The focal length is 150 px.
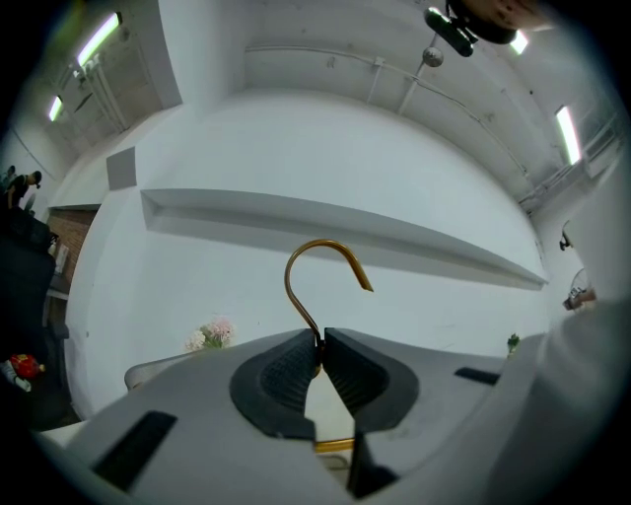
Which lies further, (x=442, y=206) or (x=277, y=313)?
(x=442, y=206)

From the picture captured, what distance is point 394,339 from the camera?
52.2 cm

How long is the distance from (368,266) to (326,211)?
0.952 ft

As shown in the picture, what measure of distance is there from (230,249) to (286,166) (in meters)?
0.415

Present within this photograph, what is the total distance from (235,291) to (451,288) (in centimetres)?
105.2

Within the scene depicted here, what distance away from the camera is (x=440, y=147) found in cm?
99.9

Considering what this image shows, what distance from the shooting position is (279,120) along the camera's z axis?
2.357 feet

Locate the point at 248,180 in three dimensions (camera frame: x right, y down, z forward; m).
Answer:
(-0.258, -0.272, 0.505)

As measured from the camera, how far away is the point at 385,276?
609mm

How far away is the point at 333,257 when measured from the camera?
0.608 metres

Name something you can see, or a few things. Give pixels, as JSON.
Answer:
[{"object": "gold hanger", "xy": [321, 242]}]

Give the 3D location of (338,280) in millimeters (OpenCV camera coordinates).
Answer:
(87, 111, 577)

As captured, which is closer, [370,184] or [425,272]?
[370,184]

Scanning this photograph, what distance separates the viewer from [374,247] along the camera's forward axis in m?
0.651

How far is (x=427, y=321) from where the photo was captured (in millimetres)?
564

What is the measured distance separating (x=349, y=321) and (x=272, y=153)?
78.2cm

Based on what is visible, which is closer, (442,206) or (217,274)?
(217,274)

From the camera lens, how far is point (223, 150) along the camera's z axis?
0.565 metres
